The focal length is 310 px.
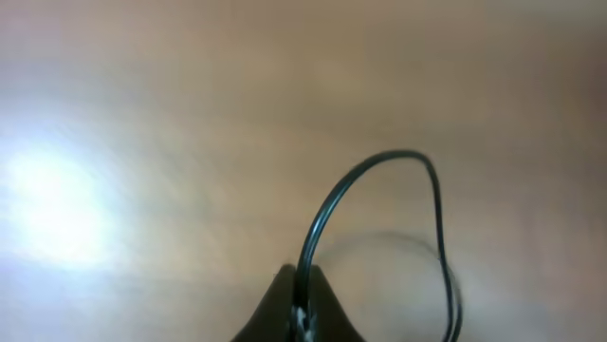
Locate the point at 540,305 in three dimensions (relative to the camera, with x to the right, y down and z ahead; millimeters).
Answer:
(239, 135, 308)

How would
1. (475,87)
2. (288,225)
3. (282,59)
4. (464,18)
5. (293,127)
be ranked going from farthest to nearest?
1. (464,18)
2. (475,87)
3. (282,59)
4. (293,127)
5. (288,225)

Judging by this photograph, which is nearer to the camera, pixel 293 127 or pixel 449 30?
pixel 293 127

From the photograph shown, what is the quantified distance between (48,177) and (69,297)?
0.103 metres

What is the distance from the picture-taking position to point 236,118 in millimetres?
308

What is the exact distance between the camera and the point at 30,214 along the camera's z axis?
0.816 feet

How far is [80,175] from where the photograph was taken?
26.5 cm

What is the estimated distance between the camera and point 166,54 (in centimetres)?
31.5

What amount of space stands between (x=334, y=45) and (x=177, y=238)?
0.269m

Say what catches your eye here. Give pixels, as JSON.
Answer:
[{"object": "thin black cable", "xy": [380, 159]}]

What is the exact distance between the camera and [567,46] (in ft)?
1.433

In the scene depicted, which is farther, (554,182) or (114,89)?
(554,182)

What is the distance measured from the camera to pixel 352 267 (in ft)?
0.934

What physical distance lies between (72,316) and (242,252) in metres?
0.135

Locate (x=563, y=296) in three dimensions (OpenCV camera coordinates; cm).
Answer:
(27.0, 13.0, 31.6)

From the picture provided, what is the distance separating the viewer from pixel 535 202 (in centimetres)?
34.5

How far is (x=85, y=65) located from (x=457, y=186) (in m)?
0.399

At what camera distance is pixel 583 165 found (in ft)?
1.229
